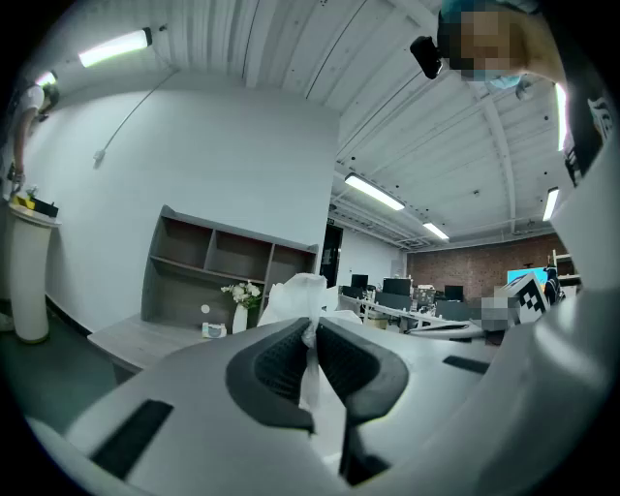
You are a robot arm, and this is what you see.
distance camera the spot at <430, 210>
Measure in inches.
108.2

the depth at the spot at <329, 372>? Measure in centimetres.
8.4

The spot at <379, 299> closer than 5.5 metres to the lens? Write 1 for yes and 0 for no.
1

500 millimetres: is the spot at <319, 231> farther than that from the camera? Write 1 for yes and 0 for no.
1

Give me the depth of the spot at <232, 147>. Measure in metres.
0.808

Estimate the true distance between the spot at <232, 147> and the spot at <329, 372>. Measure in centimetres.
118.4

